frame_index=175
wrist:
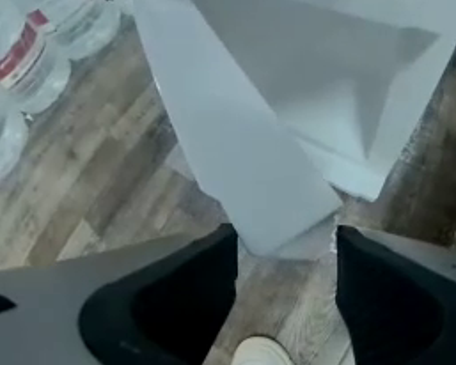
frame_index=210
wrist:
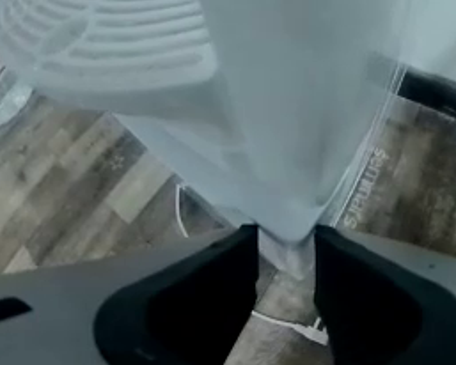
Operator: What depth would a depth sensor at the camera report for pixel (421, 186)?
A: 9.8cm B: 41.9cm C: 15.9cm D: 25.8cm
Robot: B
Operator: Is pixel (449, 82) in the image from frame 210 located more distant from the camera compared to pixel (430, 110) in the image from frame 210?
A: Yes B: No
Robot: B
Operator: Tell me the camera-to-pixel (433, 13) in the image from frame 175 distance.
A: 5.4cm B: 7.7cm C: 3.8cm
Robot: B
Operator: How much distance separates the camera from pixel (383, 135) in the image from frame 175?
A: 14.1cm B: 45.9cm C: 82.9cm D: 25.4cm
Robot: D
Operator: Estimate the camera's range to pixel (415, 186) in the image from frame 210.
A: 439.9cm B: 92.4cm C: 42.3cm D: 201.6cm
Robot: C
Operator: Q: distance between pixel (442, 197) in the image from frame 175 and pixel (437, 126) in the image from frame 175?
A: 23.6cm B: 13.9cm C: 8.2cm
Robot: B
